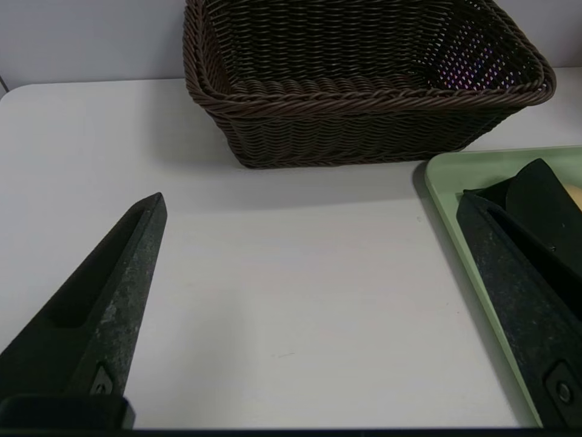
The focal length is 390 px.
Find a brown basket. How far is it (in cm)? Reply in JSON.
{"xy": [332, 82], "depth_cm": 44.7}
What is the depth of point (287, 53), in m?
0.426
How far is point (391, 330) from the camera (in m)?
0.280
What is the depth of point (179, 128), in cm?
40.8
